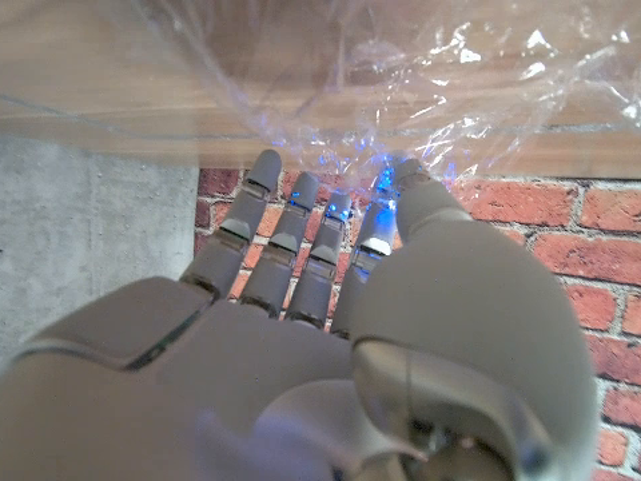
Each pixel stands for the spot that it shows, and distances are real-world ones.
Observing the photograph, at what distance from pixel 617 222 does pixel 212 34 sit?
556mm

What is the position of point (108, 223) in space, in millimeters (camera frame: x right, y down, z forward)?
(-397, -28, 571)

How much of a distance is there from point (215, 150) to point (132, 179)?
0.28 m

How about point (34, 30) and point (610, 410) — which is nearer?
point (34, 30)

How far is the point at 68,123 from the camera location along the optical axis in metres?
0.33

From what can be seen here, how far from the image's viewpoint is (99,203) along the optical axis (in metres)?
0.55

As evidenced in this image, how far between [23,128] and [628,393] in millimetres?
895

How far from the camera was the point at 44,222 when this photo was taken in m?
0.47

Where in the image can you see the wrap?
(430, 80)

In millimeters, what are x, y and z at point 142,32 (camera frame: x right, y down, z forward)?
(-82, -88, 142)

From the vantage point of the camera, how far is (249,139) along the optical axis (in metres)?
0.35

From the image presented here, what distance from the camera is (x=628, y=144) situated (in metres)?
0.25

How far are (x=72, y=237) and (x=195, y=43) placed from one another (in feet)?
1.71

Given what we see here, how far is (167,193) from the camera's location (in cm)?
68.2

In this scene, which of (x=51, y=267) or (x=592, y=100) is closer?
(x=592, y=100)

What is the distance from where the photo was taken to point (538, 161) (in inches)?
13.50

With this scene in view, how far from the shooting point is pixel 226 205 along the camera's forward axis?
643 mm

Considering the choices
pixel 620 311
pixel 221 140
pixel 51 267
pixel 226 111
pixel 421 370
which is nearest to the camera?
pixel 421 370
